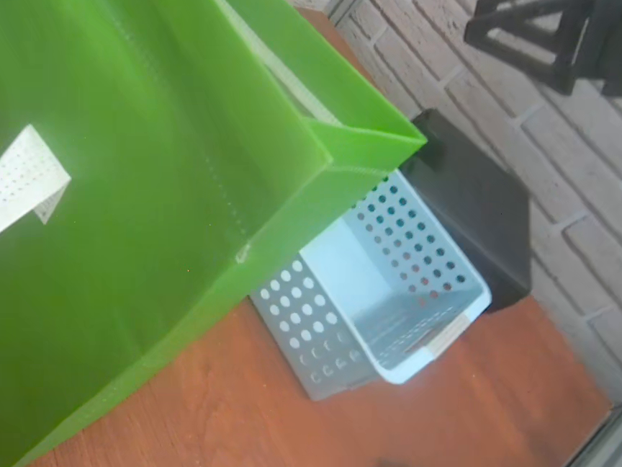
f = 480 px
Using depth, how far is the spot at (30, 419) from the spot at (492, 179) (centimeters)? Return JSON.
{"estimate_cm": 67.6}
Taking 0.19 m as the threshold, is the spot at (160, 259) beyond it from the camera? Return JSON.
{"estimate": false}
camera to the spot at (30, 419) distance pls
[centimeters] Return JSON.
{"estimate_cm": 18.7}
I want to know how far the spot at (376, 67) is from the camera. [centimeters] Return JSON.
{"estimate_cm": 96.3}
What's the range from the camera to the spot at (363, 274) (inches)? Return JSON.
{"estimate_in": 22.0}
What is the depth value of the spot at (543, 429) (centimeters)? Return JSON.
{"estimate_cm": 62.3}
